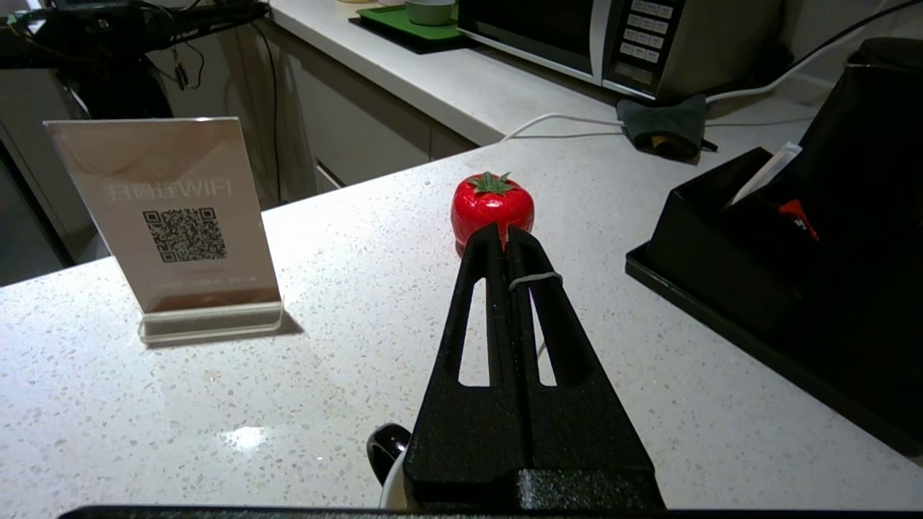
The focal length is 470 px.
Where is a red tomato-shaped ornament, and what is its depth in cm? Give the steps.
Location: (492, 210)
Endpoints: (450, 219), (533, 201)
Span in the image = √((533 - 450)² + (219 - 201)²) = 85 px
True span ≈ 7.5 cm
Depth = focal length · true span / span in the image = 470 · 7.5 / 85 = 41.5 cm
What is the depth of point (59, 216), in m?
1.354
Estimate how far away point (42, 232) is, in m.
1.339
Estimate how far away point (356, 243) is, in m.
0.446
